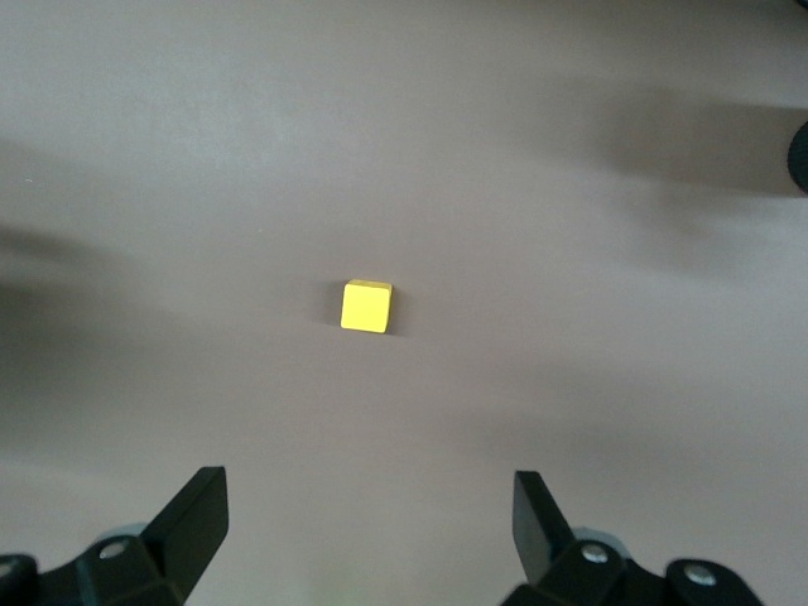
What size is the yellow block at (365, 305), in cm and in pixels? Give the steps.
Physical size ≈ 5.3 cm
Opposite edges: (363, 329), (369, 282)
Size in the image = √((369 - 363)² + (329 - 282)²) = 47 px
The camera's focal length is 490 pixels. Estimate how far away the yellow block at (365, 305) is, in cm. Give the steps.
Depth = focal length · physical size / size in the image = 490 · 5.3 / 47 = 55.3 cm
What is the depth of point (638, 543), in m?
0.63
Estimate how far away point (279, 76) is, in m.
0.55
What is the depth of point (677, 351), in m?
0.59
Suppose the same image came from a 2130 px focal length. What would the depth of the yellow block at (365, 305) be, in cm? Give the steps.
Depth = focal length · physical size / size in the image = 2130 · 5.3 / 47 = 240.2 cm
